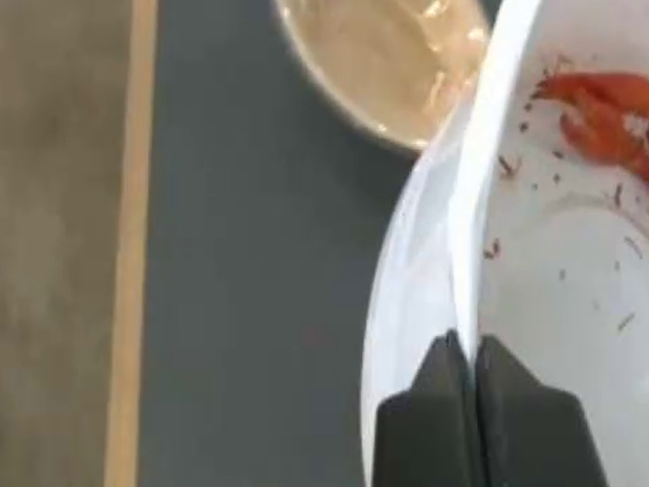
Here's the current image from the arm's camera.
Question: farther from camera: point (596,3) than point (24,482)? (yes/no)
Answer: no

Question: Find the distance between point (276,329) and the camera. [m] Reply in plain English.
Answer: From the viewpoint of this photo, point (276,329) is 0.557 meters away.

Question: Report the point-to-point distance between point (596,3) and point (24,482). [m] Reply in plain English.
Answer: The distance separating point (596,3) and point (24,482) is roughly 1.279 meters.

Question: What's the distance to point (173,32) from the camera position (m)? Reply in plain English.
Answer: The z-distance from the camera to point (173,32) is 0.607 meters.

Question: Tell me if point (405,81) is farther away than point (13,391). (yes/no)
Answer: no

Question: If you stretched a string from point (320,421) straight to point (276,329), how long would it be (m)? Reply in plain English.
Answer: Point (276,329) lies at a distance from point (320,421) of about 0.068 meters.

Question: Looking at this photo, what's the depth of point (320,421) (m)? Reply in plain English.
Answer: As far as I can tell, point (320,421) is 0.544 meters from the camera.

